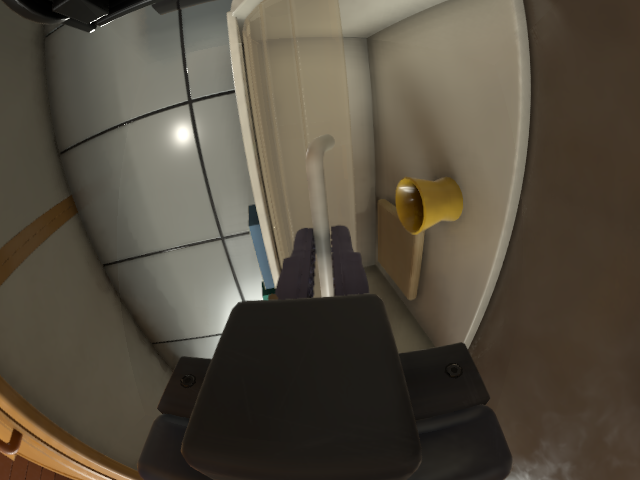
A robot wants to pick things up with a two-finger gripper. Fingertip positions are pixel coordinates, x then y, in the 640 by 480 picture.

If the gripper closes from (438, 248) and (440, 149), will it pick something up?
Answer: Yes

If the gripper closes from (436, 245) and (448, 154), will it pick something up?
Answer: Yes

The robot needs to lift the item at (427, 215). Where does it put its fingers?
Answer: [[435, 152], [435, 243]]

